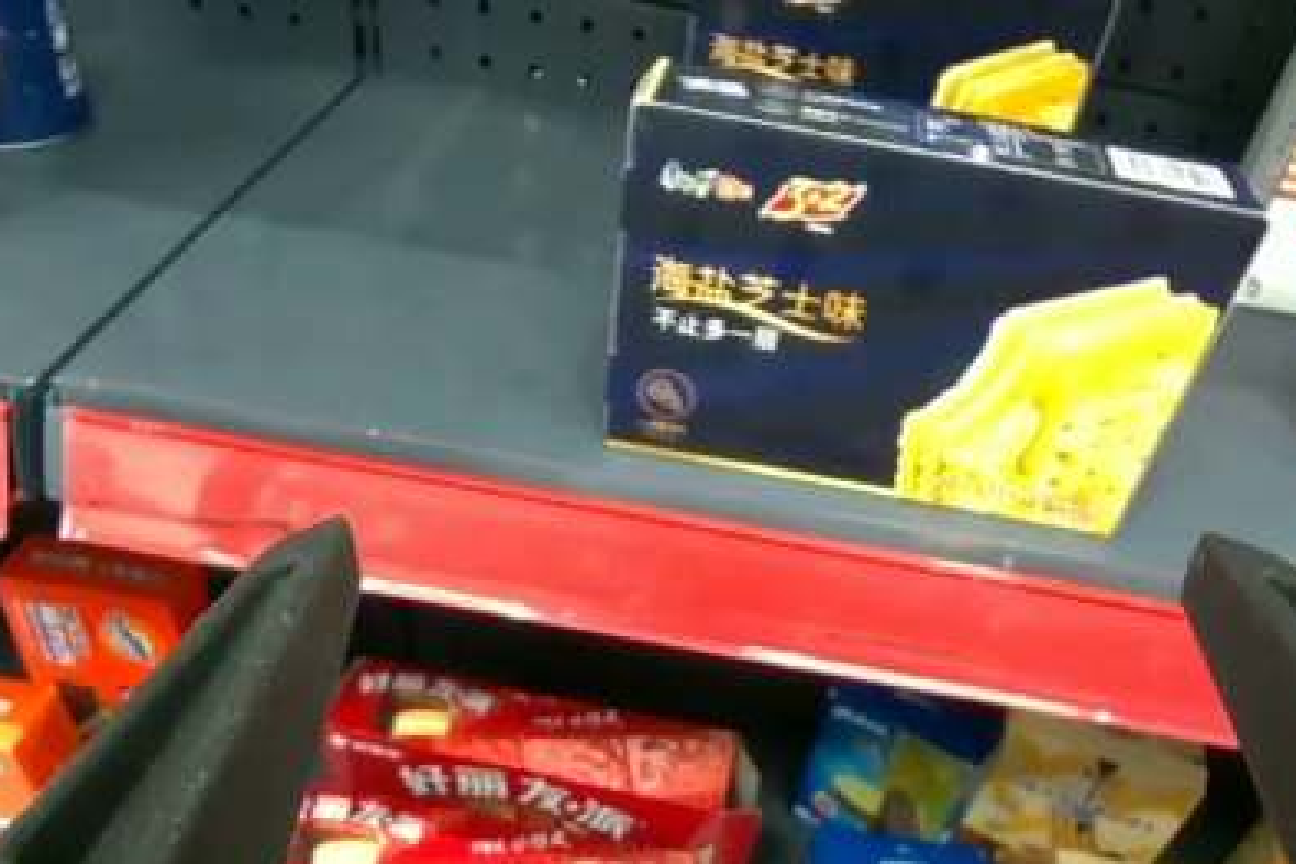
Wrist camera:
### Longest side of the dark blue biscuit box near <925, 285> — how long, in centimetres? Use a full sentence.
The span of the dark blue biscuit box near <925, 285> along its longest direction is 13.8 cm.

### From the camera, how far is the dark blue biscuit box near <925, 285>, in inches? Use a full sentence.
The dark blue biscuit box near <925, 285> sits 9.8 in from the camera.

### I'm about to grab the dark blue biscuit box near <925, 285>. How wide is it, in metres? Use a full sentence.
A gripper closing on the dark blue biscuit box near <925, 285> needs an opening of about 0.091 m.

